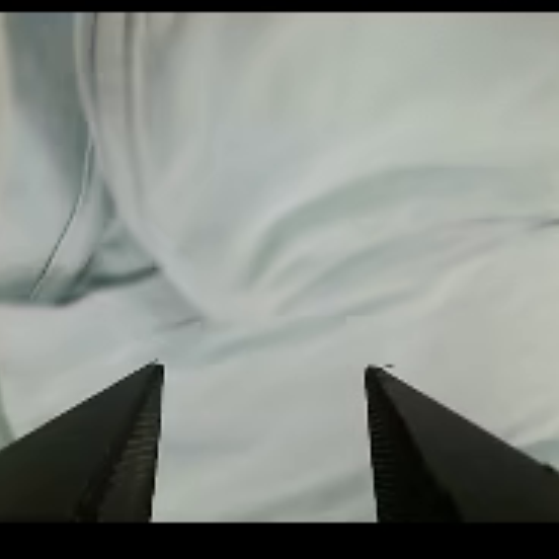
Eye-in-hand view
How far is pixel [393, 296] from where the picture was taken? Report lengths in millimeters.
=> That's 276 mm.
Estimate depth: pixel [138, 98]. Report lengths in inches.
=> I'd estimate 7.5 in.
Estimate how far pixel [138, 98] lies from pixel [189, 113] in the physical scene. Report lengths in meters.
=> The distance is about 0.015 m.
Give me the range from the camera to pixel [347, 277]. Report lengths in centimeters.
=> About 26.1 cm.
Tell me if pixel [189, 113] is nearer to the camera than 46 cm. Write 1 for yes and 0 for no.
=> 1
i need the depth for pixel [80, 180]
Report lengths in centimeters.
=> Somewhere near 19.9 cm.
